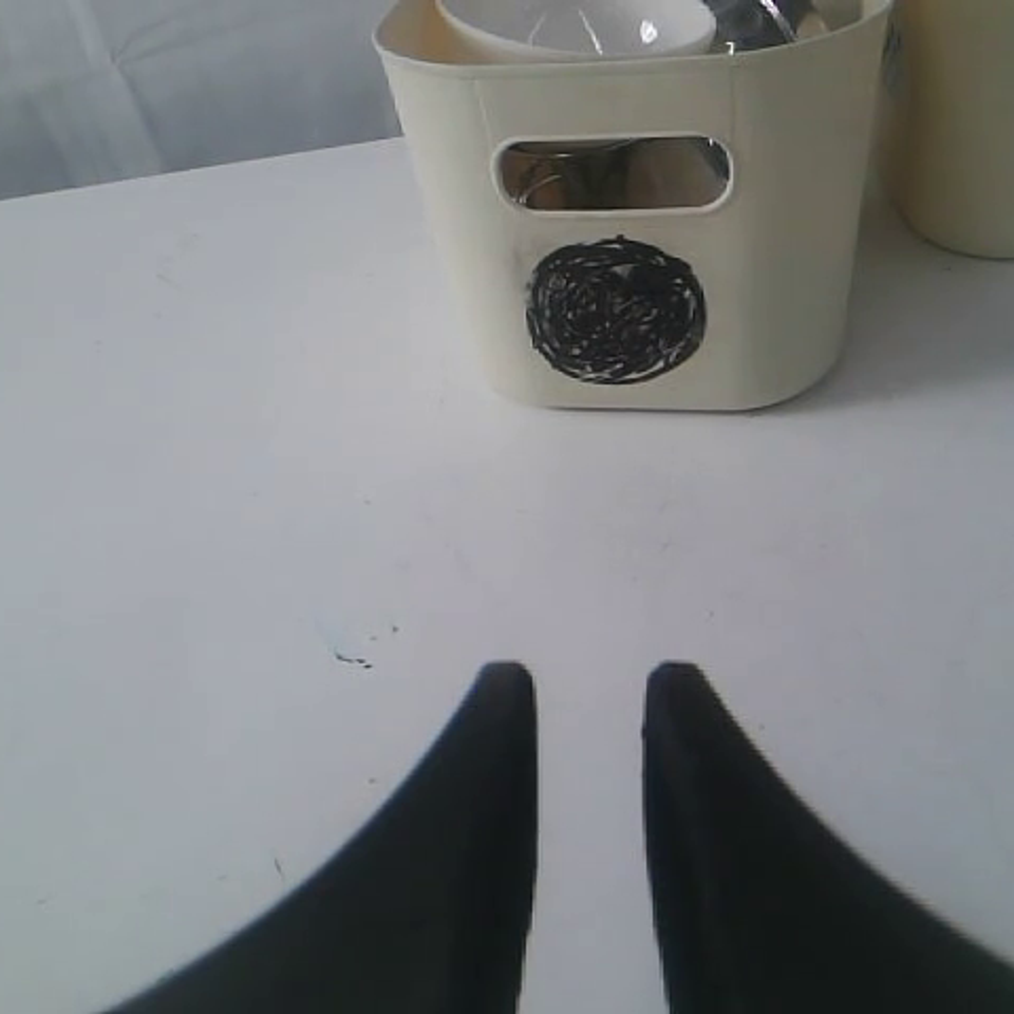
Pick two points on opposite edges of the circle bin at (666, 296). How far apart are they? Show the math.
Actual size ≈ 16.0 cm
Edges: (425, 204), (860, 204)
Size in pixels = 860 - 425 = 435 px
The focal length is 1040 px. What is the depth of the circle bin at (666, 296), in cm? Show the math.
Depth = focal length · actual size / size in pixels = 1040 · 16.0 / 435 = 38.3 cm
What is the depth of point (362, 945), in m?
0.066
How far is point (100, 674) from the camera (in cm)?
36.0
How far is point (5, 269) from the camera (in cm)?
62.9
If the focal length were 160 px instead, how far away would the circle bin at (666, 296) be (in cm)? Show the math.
Depth = focal length · actual size / size in pixels = 160 · 16.0 / 435 = 5.9 cm
